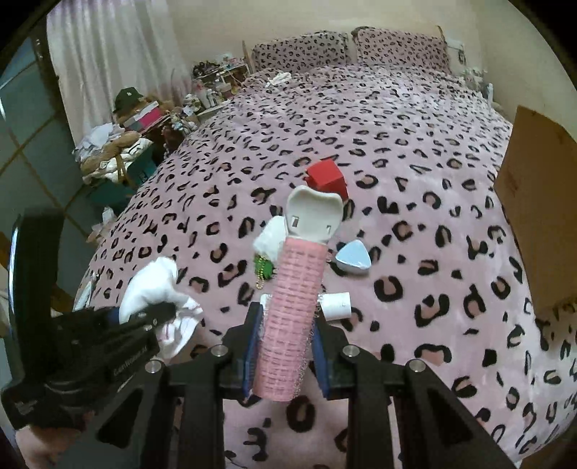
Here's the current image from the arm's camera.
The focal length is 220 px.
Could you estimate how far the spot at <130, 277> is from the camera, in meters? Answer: About 0.363 m
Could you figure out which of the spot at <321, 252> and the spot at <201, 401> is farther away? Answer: The spot at <321, 252>
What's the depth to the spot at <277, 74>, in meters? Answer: About 1.146 m
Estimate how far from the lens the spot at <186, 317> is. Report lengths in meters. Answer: About 0.182 m
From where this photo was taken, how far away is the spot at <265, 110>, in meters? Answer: About 0.734 m
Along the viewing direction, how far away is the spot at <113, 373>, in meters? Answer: About 0.073 m
